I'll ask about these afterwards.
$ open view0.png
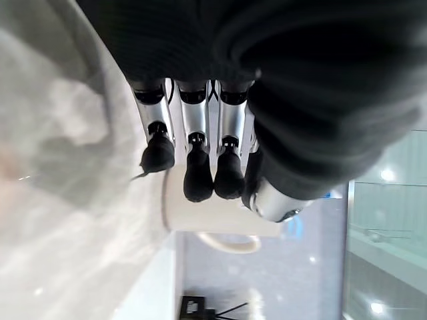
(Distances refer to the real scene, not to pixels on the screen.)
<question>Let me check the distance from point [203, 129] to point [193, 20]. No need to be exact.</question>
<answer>Approximately 95 millimeters</answer>
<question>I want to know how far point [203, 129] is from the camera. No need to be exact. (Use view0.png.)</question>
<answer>Approximately 150 millimeters</answer>
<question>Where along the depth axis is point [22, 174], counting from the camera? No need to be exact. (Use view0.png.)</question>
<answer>Approximately 68 millimeters</answer>
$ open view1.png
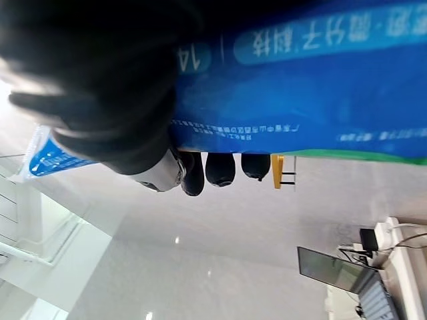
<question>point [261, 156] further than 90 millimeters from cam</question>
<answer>Yes</answer>
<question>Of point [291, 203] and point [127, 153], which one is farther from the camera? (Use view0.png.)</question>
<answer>Point [127, 153]</answer>
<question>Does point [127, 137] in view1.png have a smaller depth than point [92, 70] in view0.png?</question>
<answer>Yes</answer>
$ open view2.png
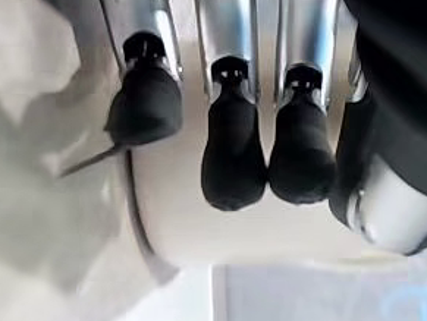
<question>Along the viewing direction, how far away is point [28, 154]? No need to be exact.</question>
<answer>Approximately 104 millimeters</answer>
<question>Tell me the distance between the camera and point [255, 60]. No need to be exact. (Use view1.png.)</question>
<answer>Approximately 72 millimeters</answer>
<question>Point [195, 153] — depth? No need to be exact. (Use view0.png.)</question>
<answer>Approximately 140 millimeters</answer>
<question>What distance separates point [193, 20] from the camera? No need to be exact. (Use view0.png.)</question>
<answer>Approximately 55 millimeters</answer>
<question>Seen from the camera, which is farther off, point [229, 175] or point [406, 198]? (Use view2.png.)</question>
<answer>Point [229, 175]</answer>
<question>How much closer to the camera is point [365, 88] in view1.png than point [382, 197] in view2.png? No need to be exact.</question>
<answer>27 millimeters</answer>
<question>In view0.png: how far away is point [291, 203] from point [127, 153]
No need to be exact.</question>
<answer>Approximately 109 millimeters</answer>
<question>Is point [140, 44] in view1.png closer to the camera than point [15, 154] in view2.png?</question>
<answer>Yes</answer>
